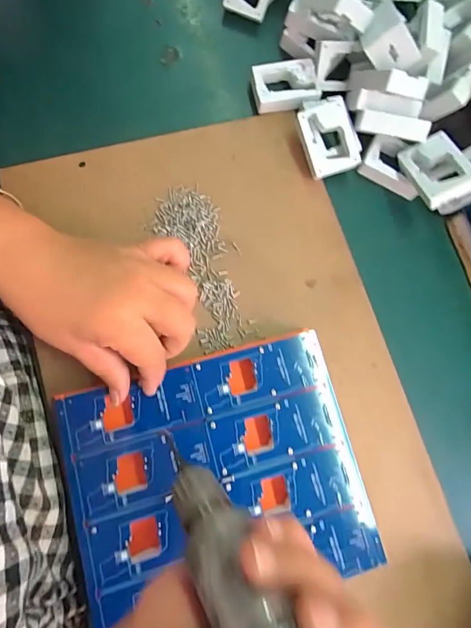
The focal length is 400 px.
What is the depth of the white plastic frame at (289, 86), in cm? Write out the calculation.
Edges: (252, 92), (316, 80)
Actual size: about 6.0 cm
Size in the image = sqrt((316 - 252)^2 + (92 - 80)^2) = 65 px
Distance = focal length * actual size / size in the image = 400 * 6.0 / 65 = 36.9 cm
